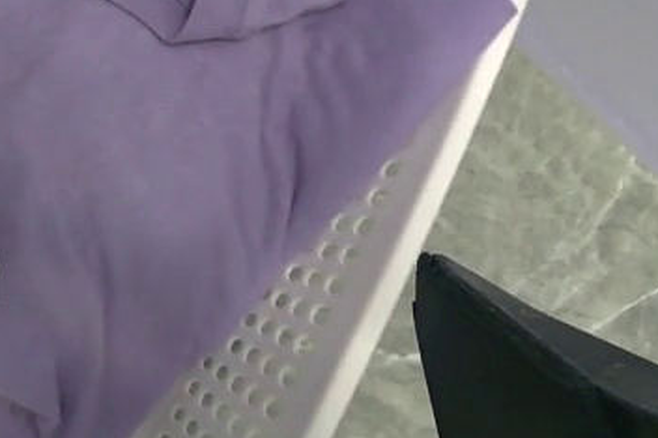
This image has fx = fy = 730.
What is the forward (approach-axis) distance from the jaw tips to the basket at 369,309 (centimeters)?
3.7 cm
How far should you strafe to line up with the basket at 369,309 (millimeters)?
50 mm to the right
